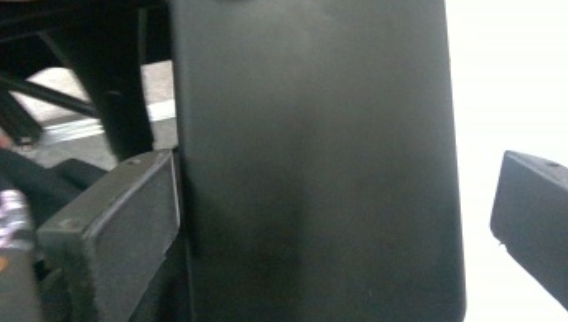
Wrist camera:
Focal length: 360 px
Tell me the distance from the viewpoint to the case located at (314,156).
85 mm
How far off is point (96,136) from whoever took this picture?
1406 mm
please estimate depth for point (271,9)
87 mm
